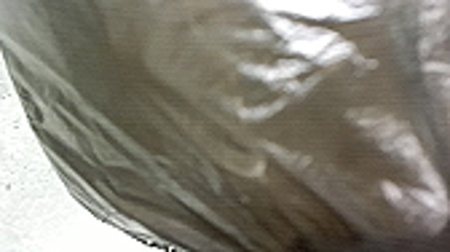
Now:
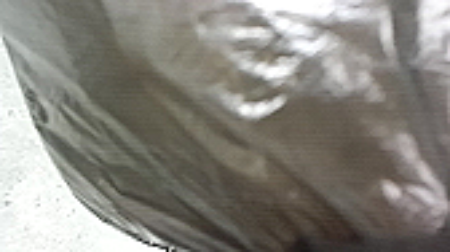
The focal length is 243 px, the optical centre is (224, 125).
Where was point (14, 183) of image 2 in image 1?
out of view
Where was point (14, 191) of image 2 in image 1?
out of view
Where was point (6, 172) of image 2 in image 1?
out of view
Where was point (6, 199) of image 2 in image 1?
out of view
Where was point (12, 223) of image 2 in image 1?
out of view
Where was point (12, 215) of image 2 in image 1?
out of view
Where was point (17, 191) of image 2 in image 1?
out of view
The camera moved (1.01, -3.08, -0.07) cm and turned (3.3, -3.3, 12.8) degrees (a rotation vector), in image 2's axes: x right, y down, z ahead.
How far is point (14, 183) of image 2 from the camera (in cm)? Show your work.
Same point in image 1: out of view, so can't triangulate
Depth by eye ≈ 51.0 cm
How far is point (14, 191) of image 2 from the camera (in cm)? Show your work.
Same point in image 1: out of view, so can't triangulate
Depth by eye ≈ 51.1 cm
